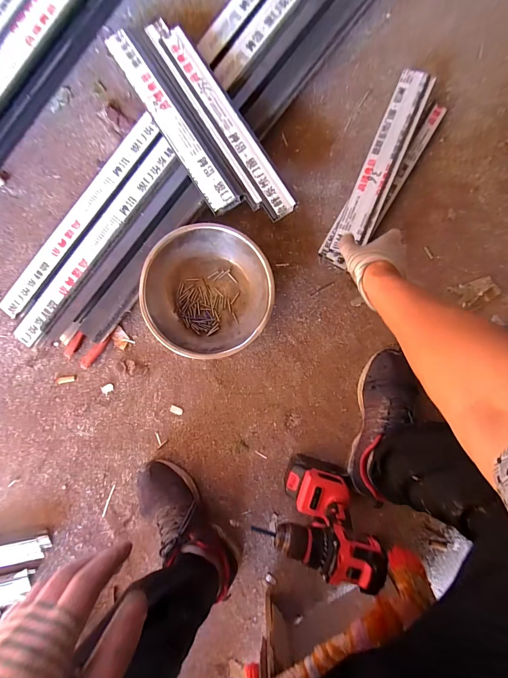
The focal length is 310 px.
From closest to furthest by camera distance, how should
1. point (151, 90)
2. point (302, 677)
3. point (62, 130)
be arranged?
point (302, 677)
point (151, 90)
point (62, 130)

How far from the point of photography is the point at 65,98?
0.608 meters

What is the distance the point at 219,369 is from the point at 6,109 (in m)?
0.616

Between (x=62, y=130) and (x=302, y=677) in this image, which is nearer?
(x=302, y=677)

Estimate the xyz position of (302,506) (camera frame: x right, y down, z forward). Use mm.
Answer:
(87, 298, 551)

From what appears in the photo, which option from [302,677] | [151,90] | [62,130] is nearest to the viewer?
[302,677]

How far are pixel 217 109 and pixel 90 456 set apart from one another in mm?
701

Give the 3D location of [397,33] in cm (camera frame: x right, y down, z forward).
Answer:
(27.7, -59.0, 60.0)

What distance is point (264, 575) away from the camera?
0.641m

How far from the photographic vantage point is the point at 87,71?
60.3 centimetres

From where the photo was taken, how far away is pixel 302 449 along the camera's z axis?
640 mm

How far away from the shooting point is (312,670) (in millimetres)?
434

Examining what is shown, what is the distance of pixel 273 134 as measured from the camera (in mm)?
608

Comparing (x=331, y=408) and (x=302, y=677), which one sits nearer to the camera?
(x=302, y=677)

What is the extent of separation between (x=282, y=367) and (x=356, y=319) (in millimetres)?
178

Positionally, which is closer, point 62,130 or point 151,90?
point 151,90

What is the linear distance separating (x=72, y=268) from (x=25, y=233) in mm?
135

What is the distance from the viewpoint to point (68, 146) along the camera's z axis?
0.616 m

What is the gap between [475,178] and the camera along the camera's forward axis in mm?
610

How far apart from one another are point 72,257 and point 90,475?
434mm

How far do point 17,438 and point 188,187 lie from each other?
1.979 ft

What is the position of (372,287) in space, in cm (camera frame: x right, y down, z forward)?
(16.6, -7.2, 43.2)

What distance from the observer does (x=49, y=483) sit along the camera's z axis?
2.078ft
